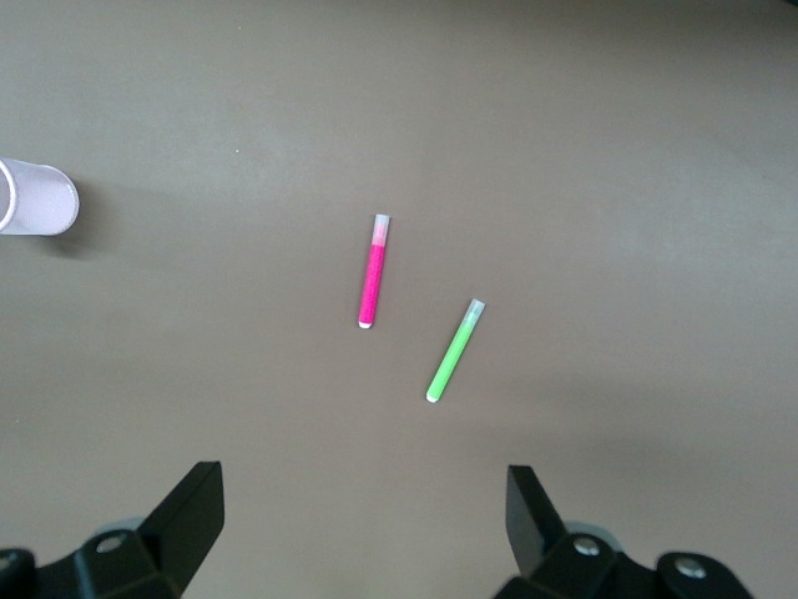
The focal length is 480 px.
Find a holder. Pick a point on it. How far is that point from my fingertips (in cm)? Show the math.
Where the fingertips would meet: at (370, 477), depth ≈ 16.4 cm
Holder: at (38, 199), depth ≈ 49.8 cm
Ahead = object depth - fingertip depth = 49.8 - 16.4 = 33.4 cm
Right of the fingertips ≈ -36.9 cm
Down from the fingertips ≈ -16.6 cm
Distance = √(ahead² + right² + down²) = √(33.4² + (-36.9)² + (-16.6)²) = 52.5 cm
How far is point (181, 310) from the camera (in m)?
0.576
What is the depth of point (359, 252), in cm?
56.2
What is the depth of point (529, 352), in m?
0.569
